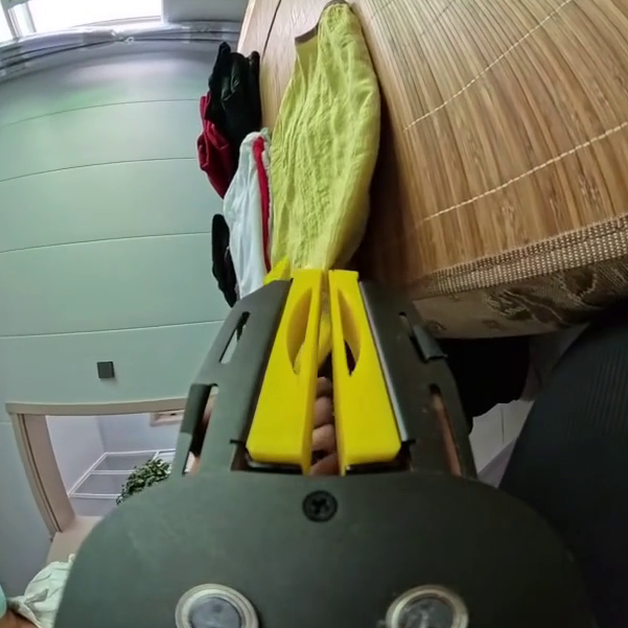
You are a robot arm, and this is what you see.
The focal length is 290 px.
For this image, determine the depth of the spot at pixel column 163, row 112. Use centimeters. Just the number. 197.7
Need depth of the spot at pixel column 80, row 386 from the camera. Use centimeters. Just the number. 171.1
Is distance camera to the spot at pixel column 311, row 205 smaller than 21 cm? No.
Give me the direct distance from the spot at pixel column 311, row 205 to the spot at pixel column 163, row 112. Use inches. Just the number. 101.0
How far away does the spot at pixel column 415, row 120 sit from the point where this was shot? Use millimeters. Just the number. 219
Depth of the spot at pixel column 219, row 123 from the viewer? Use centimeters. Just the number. 91.0
